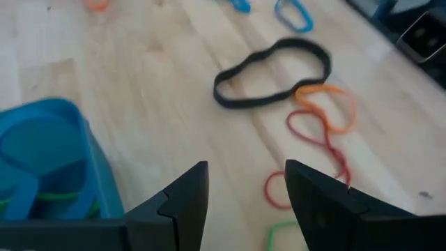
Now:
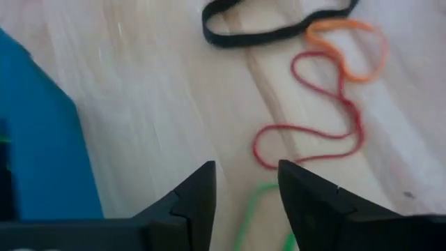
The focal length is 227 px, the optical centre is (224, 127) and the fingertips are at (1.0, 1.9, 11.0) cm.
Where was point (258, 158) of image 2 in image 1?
[271, 200]
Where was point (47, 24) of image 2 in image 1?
[79, 93]
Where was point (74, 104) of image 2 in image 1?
[108, 159]
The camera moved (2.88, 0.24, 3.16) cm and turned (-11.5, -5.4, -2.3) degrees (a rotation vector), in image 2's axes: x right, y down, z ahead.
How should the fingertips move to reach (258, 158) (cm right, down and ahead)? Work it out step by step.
In image 1: (271, 200)
Lens distortion: small
Corrected for the turn = (271, 200) rotated by (11.5, 5.4, 2.3) degrees = (289, 155)
Shift in x = 289 - 258 = 31 px
Pixels from centre = 289 - 224 = 65 px
Depth = (focal length * move right - pixels from centre * move ahead) / shift = (227 * 2.88 - 65 * 3.16) / 31 = (653.76 - 205.4) / 31 = 448.36 / 31 = 14.5 cm
Right of the camera = (x - centre x) * depth / focal length = (258 - 224) * 14.5 / 227 = 2.2 cm
Down from the camera = (y - centre y) * depth / focal length = (158 - 127) * 14.5 / 227 = 2.0 cm
From the fingertips = (right, down, depth) - fingertips = (2.2, 2.0, 14.5) - (1.0, 1.9, 11.0) = (1.2, 0.1, 3.5) cm
If I closed now, would that point be between the fingertips? no
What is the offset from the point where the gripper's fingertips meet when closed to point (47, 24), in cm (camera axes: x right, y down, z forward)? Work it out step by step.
In image 1: (79, 93)
Lens distortion: small
Corrected for the turn = (79, 93) rotated by (11.5, 5.4, 2.3) degrees = (103, 42)
Shift in x = 103 - 47 = 56 px
Pixels from centre = 103 - 224 = -121 px
Depth = (focal length * move right - pixels from centre * move ahead) / shift = (227 * 2.88 - (-121) * 3.16) / 56 = (653.76 - (-382.36)) / 56 = 1036.12 / 56 = 18.5 cm
Right of the camera ≈ -14.7 cm
Down from the camera ≈ -8.6 cm
From the fingertips = (right, down, depth) - fingertips = (-14.7, -8.6, 18.5) - (1.0, 1.9, 11.0) = (-15.7, -10.5, 7.5) cm
If I closed now, would that point be between the fingertips? no
